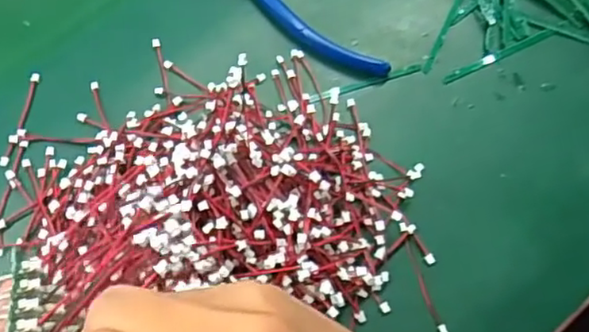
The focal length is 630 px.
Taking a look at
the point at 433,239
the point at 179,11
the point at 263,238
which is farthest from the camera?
the point at 179,11

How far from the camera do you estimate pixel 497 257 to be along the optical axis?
34.2 cm

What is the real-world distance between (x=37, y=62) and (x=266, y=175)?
0.16 meters

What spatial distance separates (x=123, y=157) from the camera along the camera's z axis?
32.6cm

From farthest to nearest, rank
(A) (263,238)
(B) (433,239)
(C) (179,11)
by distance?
1. (C) (179,11)
2. (B) (433,239)
3. (A) (263,238)

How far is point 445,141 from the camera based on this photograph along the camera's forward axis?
0.36 m

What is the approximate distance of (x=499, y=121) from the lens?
0.37 metres

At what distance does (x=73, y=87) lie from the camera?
0.36 m

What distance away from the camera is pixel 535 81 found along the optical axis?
380 mm

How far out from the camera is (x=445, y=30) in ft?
1.27

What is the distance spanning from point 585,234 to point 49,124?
298 millimetres

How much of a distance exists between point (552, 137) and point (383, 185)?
0.340 feet

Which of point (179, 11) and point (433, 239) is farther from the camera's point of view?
point (179, 11)

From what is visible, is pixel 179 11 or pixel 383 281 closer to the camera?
pixel 383 281

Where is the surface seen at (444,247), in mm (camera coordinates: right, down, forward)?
(78, 42, 343)

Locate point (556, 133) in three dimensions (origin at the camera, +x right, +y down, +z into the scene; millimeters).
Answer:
(147, -19, 369)

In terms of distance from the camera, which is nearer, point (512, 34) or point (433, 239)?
point (433, 239)

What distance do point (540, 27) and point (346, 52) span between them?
12.1 centimetres

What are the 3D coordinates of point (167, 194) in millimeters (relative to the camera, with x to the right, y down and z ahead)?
(-62, 14, 303)

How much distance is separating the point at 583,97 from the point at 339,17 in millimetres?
149

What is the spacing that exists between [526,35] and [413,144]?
0.338ft

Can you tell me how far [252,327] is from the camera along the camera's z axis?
0.525 ft

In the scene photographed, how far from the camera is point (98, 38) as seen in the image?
0.37m
